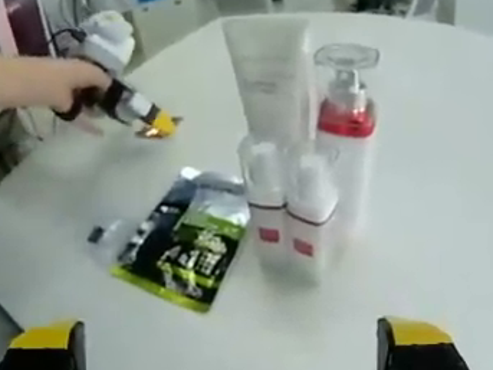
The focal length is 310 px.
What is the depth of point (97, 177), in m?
0.418
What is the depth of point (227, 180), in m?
0.350
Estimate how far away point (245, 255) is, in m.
0.272
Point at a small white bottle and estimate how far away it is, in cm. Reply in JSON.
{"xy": [311, 185], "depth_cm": 16.9}
